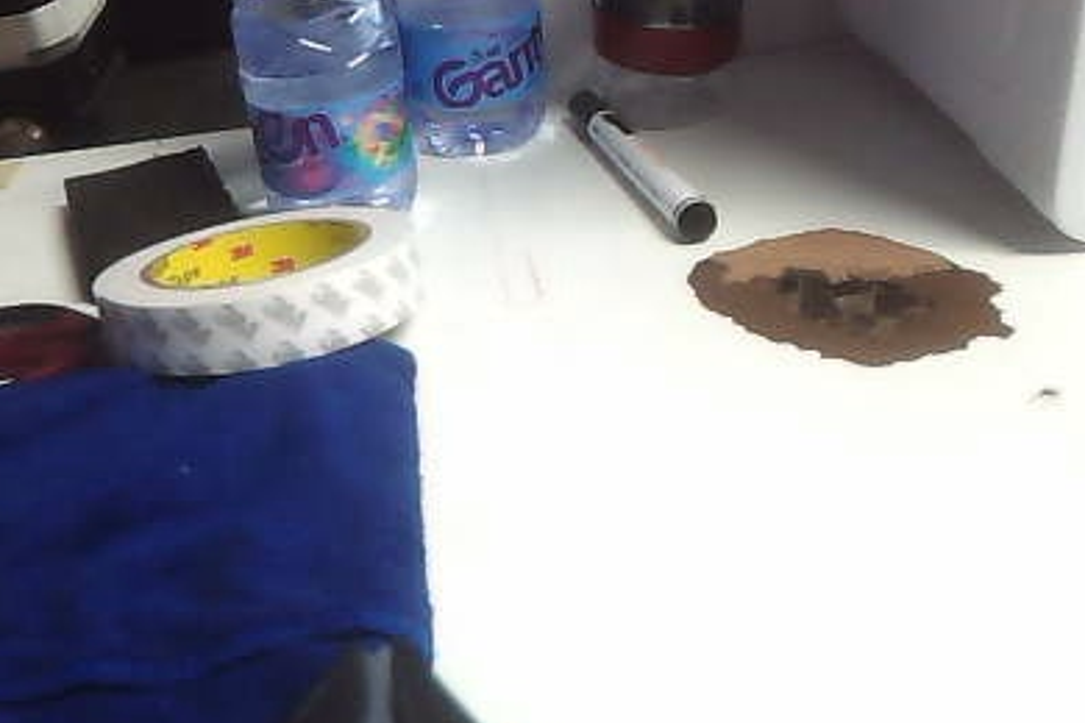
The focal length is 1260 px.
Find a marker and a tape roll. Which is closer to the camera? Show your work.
Marker: pixel (691, 215), depth ≈ 48.4 cm
Tape roll: pixel (271, 290), depth ≈ 40.6 cm
Depths: 40.6 < 48.4
Closer to the camera: tape roll
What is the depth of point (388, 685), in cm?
9.2
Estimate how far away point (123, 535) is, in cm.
35.1
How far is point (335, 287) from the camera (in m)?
0.410
